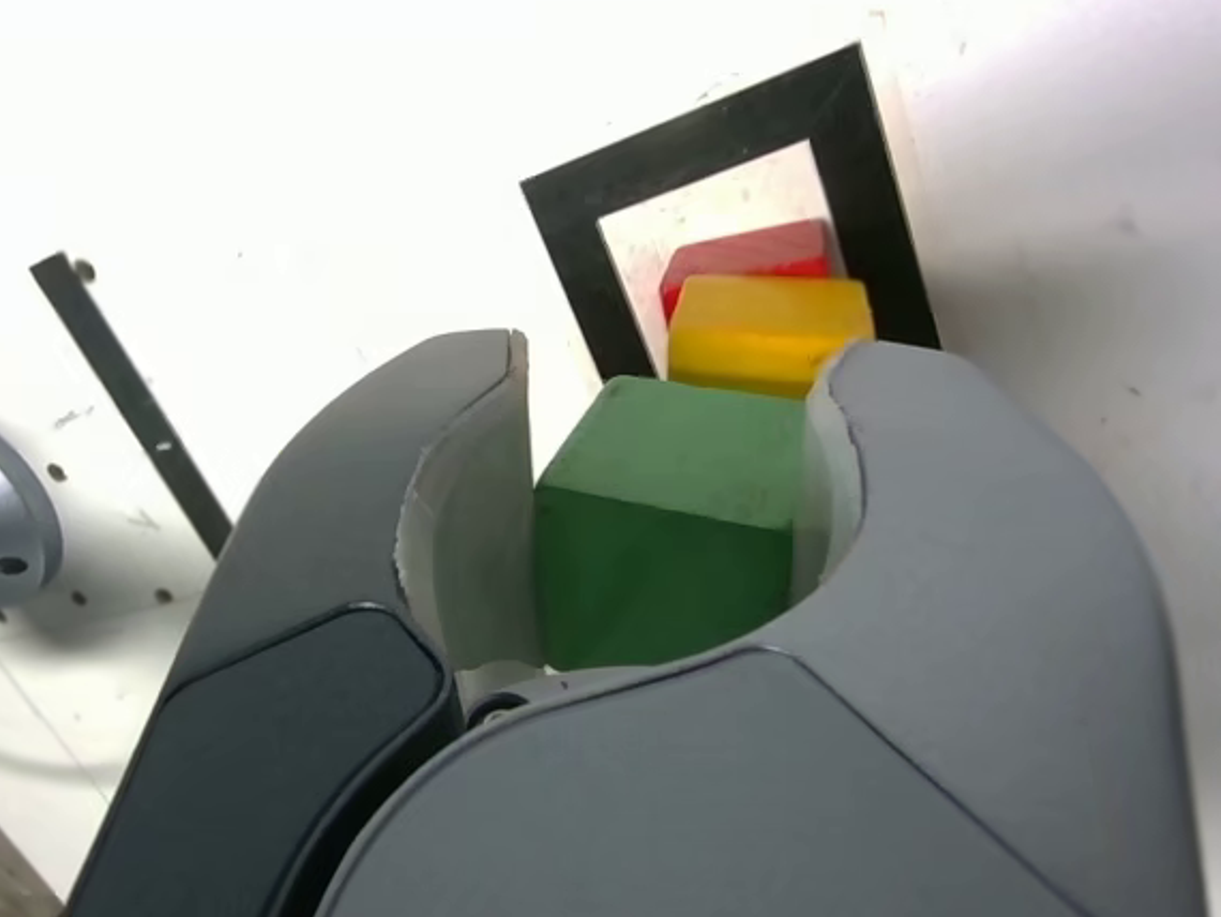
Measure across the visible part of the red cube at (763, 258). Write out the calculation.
True span ≈ 4.2 cm
Edges: (661, 287), (826, 241)
Apparent span = √((826 - 661)² + (287 - 241)²) = 171 px
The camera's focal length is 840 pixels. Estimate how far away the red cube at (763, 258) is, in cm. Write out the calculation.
Distance from the camera = focal length · true span / apparent span = 840 · 4.2 / 171 = 20.6 cm
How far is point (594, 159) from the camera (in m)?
0.239
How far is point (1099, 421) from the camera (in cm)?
23.3
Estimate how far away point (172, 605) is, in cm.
37.2
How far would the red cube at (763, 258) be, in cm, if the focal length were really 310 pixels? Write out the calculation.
Distance from the camera = focal length · true span / apparent span = 310 · 4.2 / 171 = 7.6 cm
